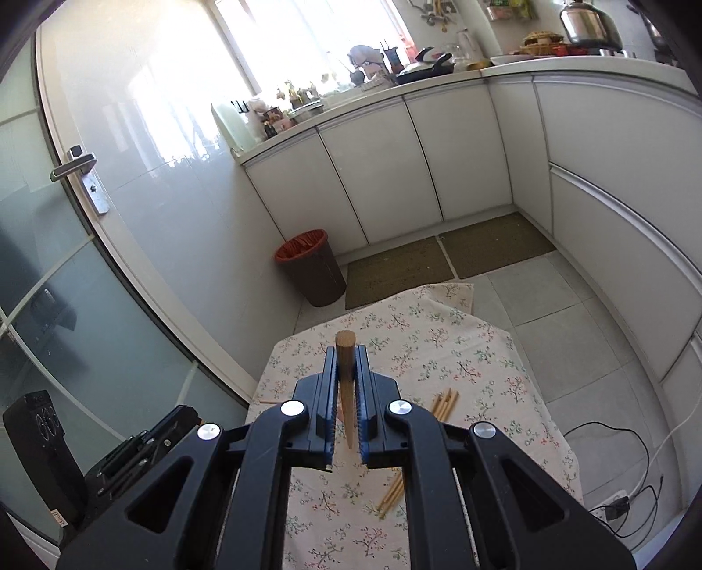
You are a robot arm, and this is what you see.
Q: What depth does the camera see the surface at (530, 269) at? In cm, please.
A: Roughly 89.8 cm.
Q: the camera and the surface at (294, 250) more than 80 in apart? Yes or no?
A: No
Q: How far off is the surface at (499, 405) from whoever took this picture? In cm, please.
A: 38.4 cm or so.
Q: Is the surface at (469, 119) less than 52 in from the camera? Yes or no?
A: Yes
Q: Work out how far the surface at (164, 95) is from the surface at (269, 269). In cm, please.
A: Estimated: 90.5 cm.
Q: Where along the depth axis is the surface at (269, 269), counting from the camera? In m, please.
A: The surface at (269, 269) sits about 1.166 m away.
